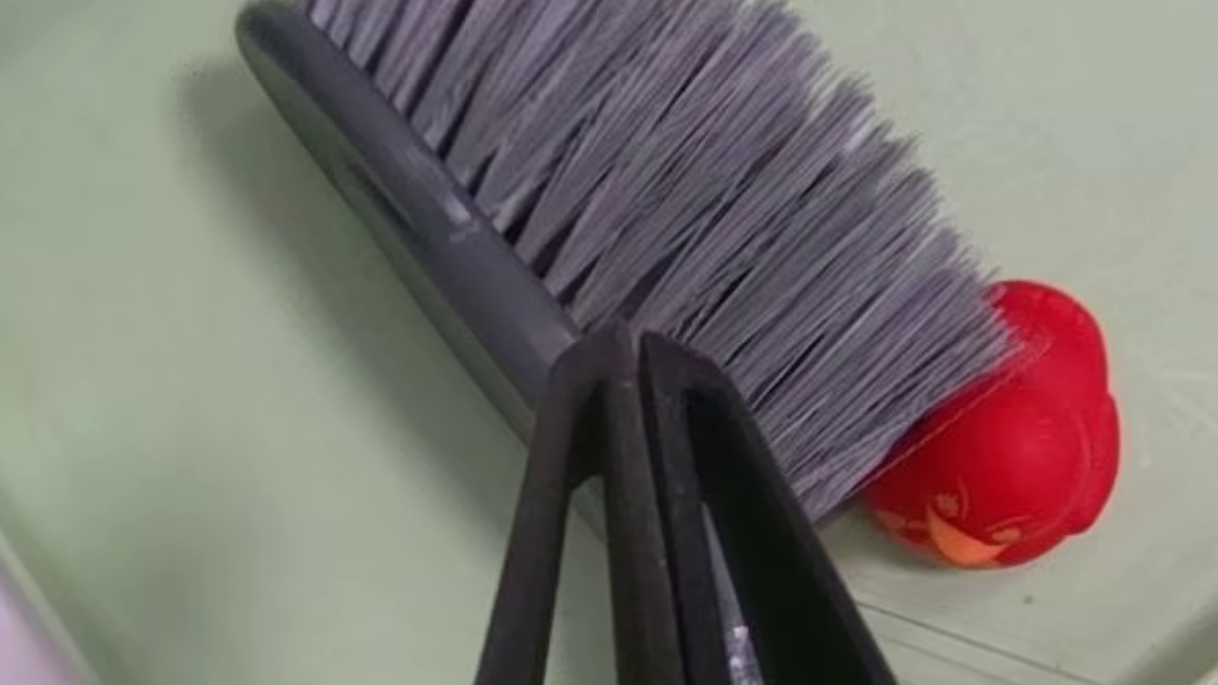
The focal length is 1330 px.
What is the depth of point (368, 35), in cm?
21.7
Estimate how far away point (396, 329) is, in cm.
24.7
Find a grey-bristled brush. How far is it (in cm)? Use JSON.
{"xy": [581, 119], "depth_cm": 20.6}
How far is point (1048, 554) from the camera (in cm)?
23.9
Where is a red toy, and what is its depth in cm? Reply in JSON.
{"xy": [991, 489], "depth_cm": 20.3}
